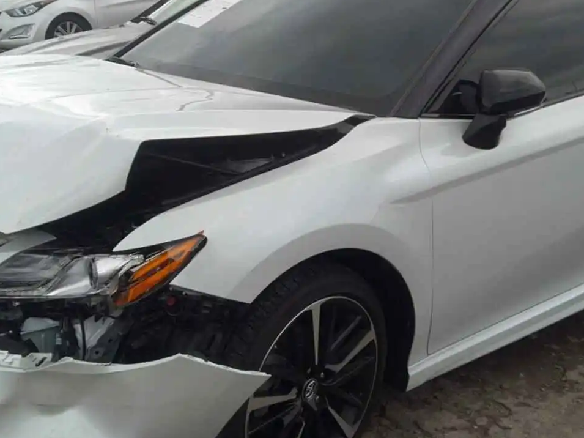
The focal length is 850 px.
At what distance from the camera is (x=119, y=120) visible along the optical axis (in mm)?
2323

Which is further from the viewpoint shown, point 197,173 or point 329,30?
point 329,30

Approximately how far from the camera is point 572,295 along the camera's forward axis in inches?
131

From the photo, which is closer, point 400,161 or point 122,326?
point 122,326

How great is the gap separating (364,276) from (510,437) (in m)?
0.89

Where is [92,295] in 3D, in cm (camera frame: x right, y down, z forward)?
(-47, 18, 201)

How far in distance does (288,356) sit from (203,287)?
1.46 ft

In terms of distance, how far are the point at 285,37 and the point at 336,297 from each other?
1.17 meters

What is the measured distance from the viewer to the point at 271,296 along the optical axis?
227 cm

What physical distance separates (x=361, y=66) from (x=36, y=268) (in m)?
1.35

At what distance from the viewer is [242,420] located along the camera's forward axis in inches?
89.2

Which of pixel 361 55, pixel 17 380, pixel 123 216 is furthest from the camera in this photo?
pixel 361 55

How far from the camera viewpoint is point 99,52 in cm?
480

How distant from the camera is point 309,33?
3.14m

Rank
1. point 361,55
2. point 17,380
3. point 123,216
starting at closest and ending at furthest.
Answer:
point 17,380, point 123,216, point 361,55

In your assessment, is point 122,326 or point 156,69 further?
point 156,69

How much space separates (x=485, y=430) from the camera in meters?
3.03

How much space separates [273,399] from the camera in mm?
2390

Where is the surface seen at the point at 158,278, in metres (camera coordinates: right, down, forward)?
(-0.33, 0.14, 2.07)

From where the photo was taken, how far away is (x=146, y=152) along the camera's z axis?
226cm

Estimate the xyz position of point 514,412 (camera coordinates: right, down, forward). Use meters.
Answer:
(0.82, 0.71, 3.15)

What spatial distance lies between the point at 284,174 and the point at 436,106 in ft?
2.19

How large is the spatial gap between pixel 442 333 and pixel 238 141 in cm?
99
